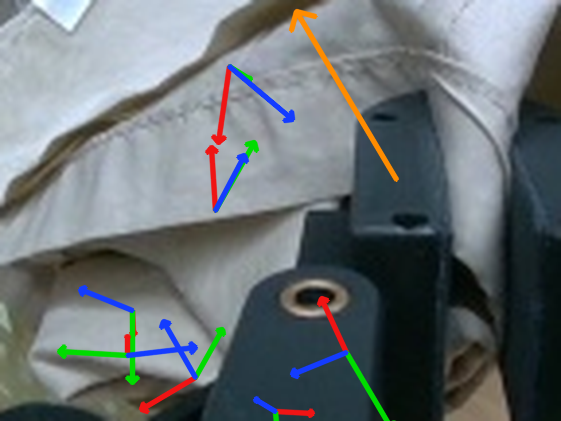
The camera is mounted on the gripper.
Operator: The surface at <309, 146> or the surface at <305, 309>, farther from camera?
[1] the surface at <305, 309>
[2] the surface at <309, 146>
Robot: 2
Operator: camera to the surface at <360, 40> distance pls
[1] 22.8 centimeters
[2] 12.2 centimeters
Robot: 2
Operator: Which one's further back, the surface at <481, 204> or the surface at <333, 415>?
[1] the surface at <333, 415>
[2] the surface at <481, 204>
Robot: 2
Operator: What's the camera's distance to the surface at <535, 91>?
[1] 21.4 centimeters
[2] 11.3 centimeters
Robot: 2
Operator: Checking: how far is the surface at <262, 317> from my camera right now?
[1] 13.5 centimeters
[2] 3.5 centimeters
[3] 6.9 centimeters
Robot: 3
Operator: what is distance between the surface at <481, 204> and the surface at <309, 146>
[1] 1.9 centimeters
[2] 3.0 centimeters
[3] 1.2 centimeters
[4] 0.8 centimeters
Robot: 2
